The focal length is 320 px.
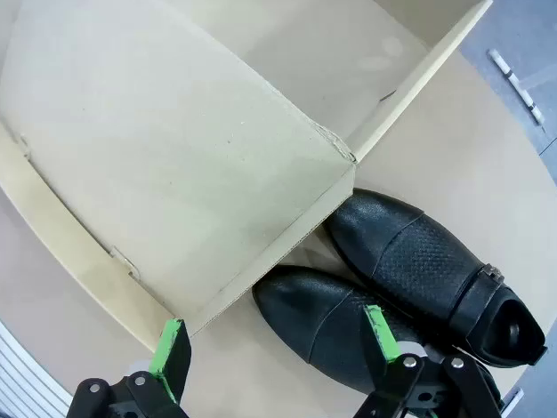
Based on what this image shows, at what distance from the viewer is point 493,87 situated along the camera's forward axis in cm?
127.0

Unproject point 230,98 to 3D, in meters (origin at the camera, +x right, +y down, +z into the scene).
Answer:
(-0.028, -0.064, 0.178)

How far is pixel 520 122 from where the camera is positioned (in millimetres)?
1281

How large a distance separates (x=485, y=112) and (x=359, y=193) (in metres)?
0.206

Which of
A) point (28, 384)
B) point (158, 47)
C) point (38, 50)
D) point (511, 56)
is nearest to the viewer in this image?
point (158, 47)

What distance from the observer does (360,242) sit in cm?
25.9

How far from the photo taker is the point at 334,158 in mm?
174

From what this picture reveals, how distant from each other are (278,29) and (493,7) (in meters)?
1.863

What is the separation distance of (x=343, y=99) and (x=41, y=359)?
16.95 inches

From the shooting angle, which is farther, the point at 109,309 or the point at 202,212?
the point at 109,309

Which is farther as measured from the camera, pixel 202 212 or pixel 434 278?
pixel 434 278

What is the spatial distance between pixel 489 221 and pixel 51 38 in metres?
0.472

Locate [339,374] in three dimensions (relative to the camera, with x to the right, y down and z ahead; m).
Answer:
(0.053, 0.143, 0.251)

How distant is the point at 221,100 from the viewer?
0.180 m

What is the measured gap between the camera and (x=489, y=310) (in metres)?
0.209

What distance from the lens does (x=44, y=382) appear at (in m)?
0.261

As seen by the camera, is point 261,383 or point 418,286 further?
point 261,383

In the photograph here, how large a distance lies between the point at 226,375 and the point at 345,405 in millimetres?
131

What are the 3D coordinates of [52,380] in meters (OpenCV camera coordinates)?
(-0.255, 0.191, 0.263)

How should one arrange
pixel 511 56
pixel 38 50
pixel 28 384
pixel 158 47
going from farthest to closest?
pixel 511 56
pixel 28 384
pixel 38 50
pixel 158 47

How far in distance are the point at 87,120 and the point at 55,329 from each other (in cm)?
22.1

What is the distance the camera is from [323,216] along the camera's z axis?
0.587 feet

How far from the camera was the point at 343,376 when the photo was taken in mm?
250
